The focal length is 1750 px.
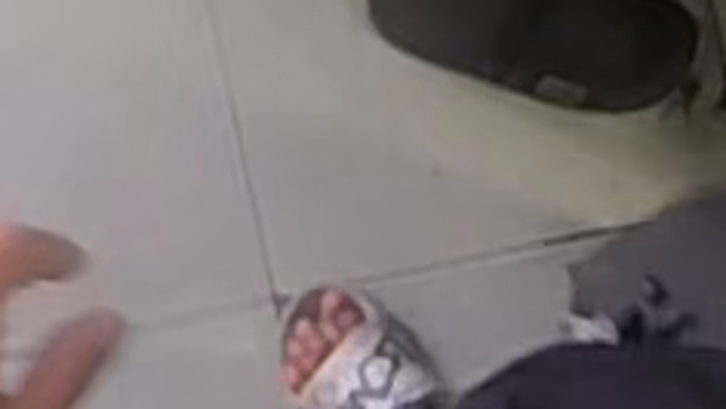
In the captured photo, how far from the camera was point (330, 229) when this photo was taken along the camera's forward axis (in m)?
1.35

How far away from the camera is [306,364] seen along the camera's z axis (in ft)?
4.37

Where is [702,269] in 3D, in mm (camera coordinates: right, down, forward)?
(128, 24, 662)

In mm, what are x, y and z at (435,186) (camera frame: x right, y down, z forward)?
(55, -14, 1336)

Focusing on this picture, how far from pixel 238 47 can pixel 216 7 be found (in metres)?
0.04

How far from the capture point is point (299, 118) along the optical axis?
134.8 cm

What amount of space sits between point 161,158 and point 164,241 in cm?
6.5

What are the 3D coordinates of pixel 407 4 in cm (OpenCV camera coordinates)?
(3.4, -15.2, 132.6)

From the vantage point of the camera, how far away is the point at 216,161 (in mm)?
1359

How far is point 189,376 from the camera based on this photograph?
1.36 meters

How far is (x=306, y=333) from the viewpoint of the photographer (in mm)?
1337

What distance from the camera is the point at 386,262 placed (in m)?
1.34

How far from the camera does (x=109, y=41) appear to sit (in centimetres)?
137.0

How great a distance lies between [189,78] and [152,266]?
0.15 metres

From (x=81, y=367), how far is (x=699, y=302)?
0.24 meters

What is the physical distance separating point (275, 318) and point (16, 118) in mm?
262

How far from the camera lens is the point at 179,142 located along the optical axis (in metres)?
1.37

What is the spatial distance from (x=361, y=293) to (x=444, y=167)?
116 millimetres
